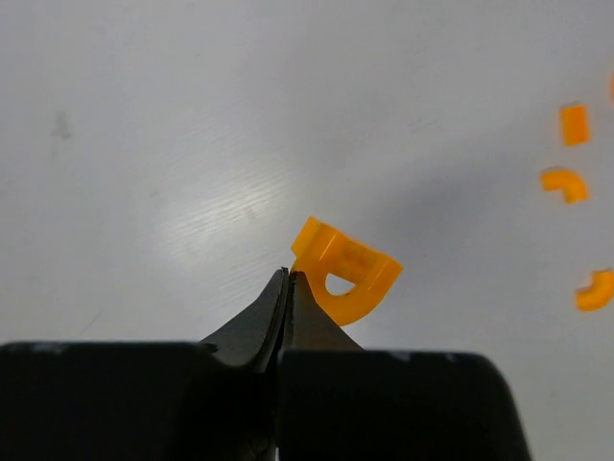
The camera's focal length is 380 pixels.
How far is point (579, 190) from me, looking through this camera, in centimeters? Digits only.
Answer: 32.5
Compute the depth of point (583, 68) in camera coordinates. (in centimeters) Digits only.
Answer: 32.0
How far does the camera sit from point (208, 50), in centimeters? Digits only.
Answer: 32.9
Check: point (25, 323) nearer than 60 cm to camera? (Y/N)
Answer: Y
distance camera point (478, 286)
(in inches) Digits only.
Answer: 13.3
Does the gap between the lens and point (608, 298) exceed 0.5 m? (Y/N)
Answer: N
